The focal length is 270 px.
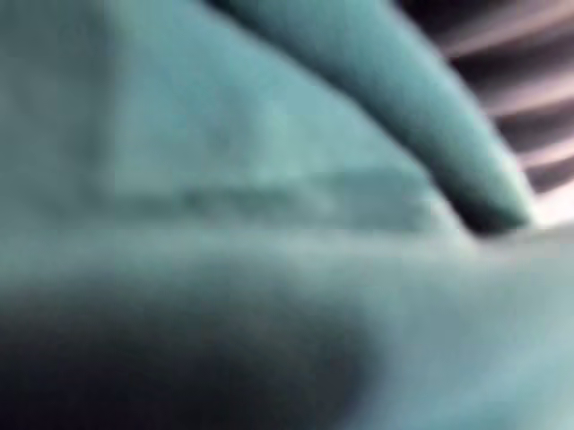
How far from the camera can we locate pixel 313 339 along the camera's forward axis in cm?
3.6

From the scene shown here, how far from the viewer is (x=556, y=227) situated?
0.10 metres

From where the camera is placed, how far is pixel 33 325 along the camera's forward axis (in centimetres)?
3.2

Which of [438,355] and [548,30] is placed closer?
[438,355]

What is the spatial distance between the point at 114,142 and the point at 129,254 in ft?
0.06

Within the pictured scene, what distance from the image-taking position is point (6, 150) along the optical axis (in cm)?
3.6

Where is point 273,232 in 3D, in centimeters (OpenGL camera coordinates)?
(-0.3, -0.1, -4.3)

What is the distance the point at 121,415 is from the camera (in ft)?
0.10

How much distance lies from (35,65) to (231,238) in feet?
0.12

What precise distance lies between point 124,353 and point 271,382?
0.060 ft

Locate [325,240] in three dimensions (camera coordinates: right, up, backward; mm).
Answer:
(5, -3, -43)

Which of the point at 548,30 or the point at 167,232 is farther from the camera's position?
the point at 548,30

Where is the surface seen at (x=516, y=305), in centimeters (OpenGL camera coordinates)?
(3.5, -1.3, -4.3)

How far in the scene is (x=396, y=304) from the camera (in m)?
0.04

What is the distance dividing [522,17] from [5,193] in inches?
7.07

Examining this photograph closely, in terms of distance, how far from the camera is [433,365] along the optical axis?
3.7 cm

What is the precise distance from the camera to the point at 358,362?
0.04 metres

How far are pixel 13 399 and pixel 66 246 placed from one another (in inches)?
0.70

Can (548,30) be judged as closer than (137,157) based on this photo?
No

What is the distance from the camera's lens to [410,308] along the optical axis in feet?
0.13

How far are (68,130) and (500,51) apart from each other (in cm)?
17.2
